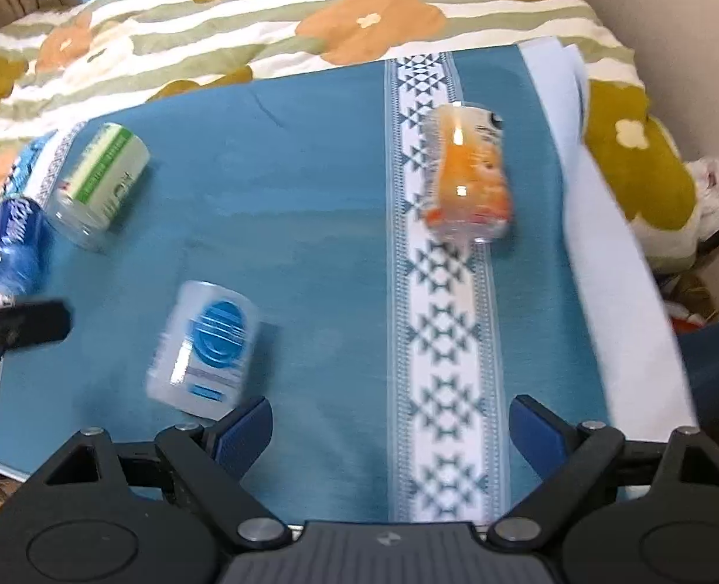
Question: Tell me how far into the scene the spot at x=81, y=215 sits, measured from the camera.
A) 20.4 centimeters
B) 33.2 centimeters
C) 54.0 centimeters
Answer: B) 33.2 centimeters

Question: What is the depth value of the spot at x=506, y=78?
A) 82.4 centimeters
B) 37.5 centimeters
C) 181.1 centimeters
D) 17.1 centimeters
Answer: B) 37.5 centimeters

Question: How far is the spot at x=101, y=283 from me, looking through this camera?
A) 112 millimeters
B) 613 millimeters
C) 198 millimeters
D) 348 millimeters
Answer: D) 348 millimeters

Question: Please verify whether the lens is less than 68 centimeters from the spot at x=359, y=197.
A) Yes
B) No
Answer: A) Yes

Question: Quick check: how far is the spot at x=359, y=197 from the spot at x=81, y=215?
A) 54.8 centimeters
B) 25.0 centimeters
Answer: B) 25.0 centimeters

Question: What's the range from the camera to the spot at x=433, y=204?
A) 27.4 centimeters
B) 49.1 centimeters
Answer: A) 27.4 centimeters

